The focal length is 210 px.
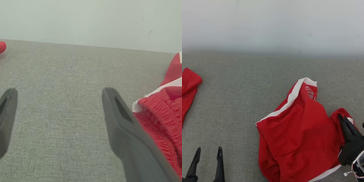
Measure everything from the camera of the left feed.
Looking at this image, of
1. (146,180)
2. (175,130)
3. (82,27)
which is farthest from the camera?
(82,27)

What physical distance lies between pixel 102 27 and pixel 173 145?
1.601 feet

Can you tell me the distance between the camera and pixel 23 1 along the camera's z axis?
0.586 m

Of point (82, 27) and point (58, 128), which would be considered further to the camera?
point (82, 27)

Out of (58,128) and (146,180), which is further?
(58,128)

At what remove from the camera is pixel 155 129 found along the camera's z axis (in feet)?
0.828

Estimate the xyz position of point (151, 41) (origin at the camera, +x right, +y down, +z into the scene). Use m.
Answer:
(0.184, -0.155, 0.690)

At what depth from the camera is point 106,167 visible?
0.224 metres

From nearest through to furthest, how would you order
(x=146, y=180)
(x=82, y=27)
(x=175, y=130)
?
1. (x=146, y=180)
2. (x=175, y=130)
3. (x=82, y=27)

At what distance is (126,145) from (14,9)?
61.6cm

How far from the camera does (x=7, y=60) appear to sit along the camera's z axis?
37.0 cm

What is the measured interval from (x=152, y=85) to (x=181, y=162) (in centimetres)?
15.2

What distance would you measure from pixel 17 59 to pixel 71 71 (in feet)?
0.349

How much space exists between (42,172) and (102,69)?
225mm

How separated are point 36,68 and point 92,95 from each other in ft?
0.380

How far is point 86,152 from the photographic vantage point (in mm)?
233

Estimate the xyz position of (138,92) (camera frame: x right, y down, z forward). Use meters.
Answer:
(0.070, 0.002, 0.335)

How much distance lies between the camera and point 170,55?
0.496 m

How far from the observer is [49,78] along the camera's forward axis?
1.099 ft

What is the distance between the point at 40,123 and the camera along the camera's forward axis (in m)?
0.252

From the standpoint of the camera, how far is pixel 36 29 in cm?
63.0

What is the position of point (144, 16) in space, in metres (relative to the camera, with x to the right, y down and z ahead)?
(0.155, -0.218, 0.649)
